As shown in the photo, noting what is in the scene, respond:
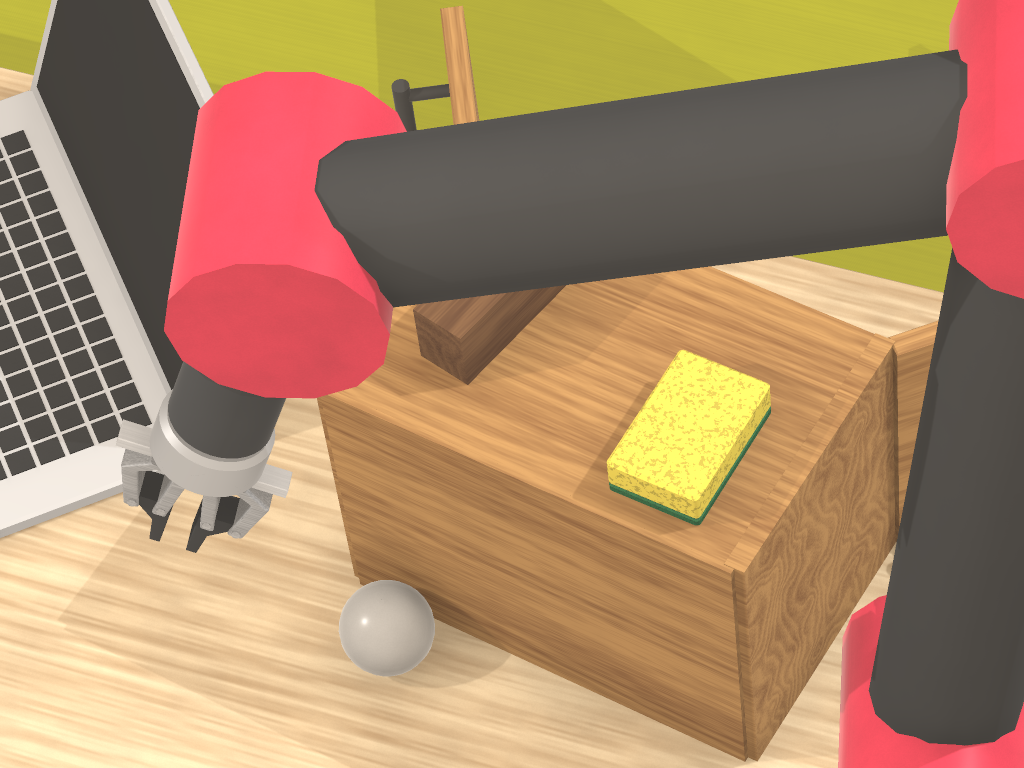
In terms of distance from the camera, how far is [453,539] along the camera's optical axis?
7.489ft

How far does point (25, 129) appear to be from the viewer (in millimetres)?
2614

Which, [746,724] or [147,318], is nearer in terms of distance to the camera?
[746,724]

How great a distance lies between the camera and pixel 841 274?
2500mm

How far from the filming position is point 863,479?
2267 millimetres

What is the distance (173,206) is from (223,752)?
0.342 m

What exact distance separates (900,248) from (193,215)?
1.084 m

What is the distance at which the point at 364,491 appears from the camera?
7.537 ft

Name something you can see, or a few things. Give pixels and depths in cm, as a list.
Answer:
- ball (386, 628): 231.0 cm

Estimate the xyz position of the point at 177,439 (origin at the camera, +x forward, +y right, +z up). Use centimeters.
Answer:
(190.7, -16.1, -2.7)

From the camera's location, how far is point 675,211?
171.2cm

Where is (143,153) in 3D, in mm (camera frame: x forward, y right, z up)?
(2464, -229, 143)

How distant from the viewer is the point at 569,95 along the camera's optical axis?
2796 mm

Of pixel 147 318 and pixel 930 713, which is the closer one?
pixel 930 713

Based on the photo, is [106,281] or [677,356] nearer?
[677,356]

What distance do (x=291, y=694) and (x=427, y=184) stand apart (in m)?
0.658

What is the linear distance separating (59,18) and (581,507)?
0.601 metres

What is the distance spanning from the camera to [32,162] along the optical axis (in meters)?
2.595
